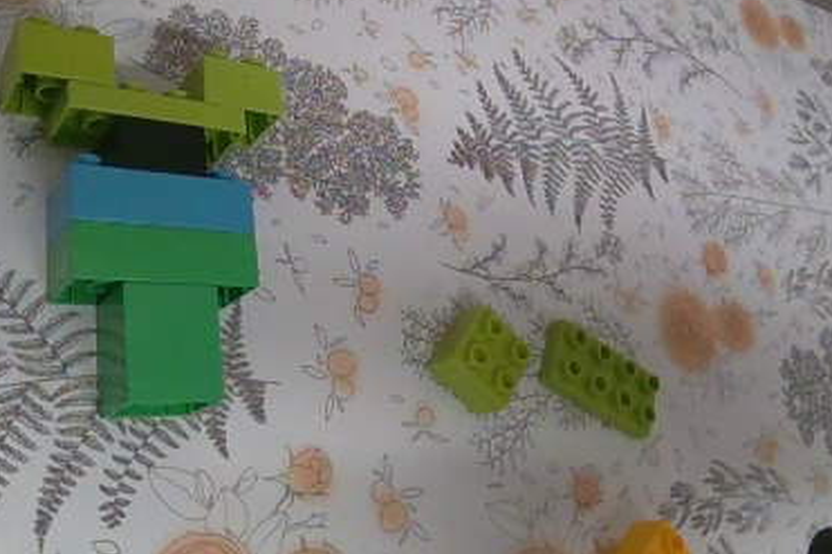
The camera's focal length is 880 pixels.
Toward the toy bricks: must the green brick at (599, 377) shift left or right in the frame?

left

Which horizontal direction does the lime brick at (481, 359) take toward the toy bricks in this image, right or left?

left

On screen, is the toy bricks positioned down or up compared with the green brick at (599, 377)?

up

